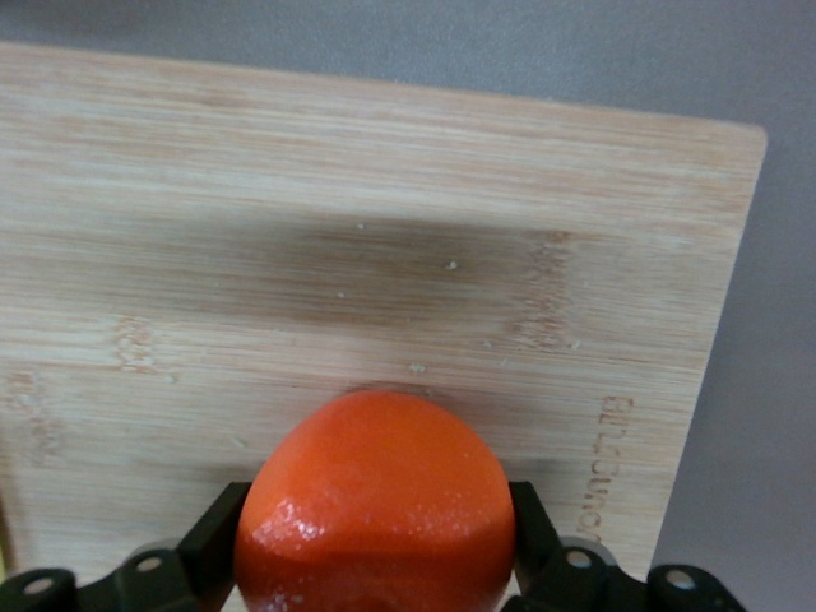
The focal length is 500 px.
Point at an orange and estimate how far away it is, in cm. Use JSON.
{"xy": [378, 510], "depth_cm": 11.0}
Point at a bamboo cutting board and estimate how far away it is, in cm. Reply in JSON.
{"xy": [239, 245], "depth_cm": 14.3}
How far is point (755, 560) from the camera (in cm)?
18.9
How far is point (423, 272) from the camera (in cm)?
14.6
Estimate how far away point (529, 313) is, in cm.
15.0
